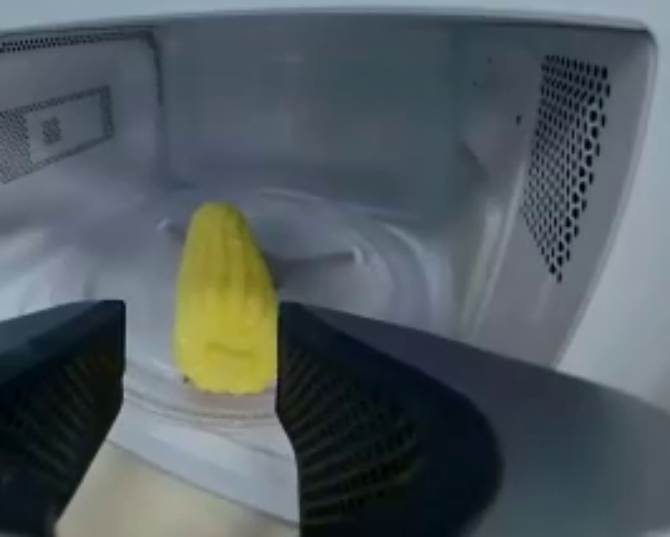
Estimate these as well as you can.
The depth of the corn at (222, 293) is 17.3 centimeters.
In camera coordinates, the point at (172, 117) has a depth of 36.1 centimeters.
The camera is separated from the point at (104, 379) by 9.2 centimeters.
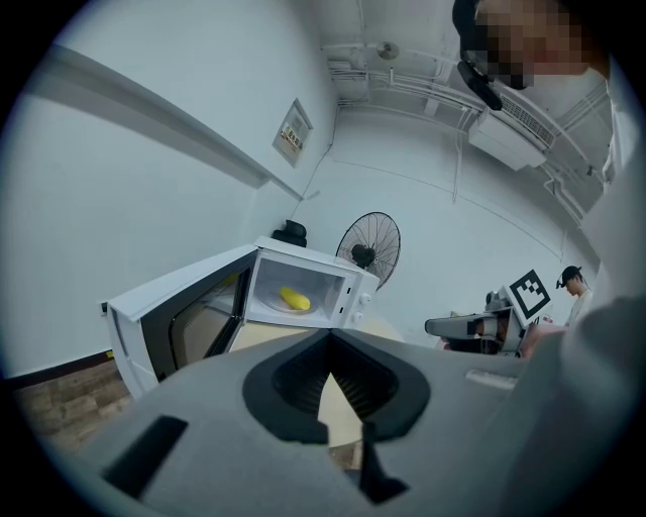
The depth of the point at (212, 176) is 85.0 centimeters.
In camera coordinates, the point at (434, 278) has a depth of 154.4 centimeters.
The camera is separated from the fan at (367, 245) by 132.1 centimeters.
